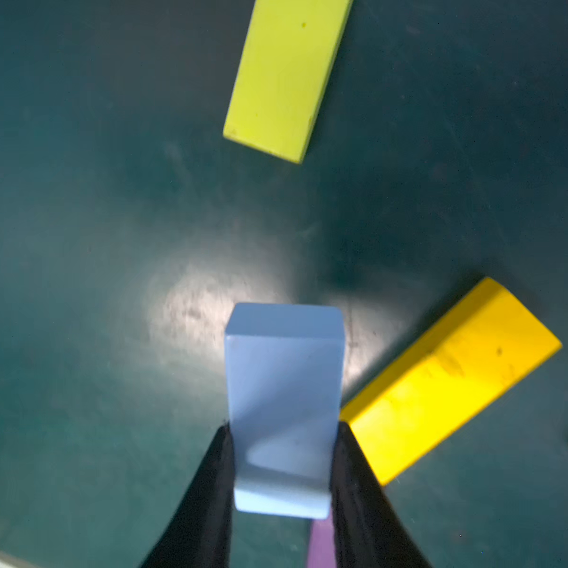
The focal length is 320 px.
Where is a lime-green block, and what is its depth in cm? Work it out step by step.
Location: (287, 78)
Edge pixels: (242, 56), (327, 82)
Span in pixels = sqrt((327 - 242)^2 + (82 - 56)^2) = 89 px
Actual span ≈ 3.1 cm
Depth = focal length * actual span / span in pixels = 320 * 3.1 / 89 = 11.1 cm
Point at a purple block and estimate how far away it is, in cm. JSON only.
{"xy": [320, 546], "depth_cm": 15.0}
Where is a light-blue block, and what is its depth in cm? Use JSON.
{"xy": [283, 393], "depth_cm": 8.0}
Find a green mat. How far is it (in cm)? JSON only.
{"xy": [19, 246], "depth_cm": 15.6}
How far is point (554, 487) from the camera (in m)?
0.145
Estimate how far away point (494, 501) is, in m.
0.151
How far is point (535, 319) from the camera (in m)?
0.117
